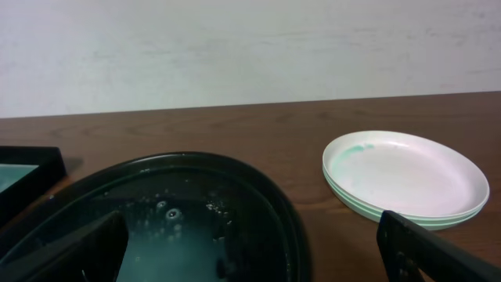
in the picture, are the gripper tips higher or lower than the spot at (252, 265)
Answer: In the picture, the gripper tips appear higher than the spot at (252, 265).
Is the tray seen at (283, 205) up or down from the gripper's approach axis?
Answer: The gripper should go down.
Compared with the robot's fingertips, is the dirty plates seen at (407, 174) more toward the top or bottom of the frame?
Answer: The dirty plates seen at (407, 174) is closer to the top edge than the robot's fingertips.
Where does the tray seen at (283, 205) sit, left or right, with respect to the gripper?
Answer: Going by the photo, right.
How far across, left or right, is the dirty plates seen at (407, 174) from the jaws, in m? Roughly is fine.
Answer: Just about 0.21 metres right.
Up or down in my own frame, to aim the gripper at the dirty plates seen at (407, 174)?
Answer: Move the gripper down.
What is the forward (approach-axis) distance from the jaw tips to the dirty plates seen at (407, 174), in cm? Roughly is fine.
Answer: 22 centimetres or so.
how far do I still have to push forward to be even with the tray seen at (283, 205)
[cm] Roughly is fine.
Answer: Close to 17 centimetres.
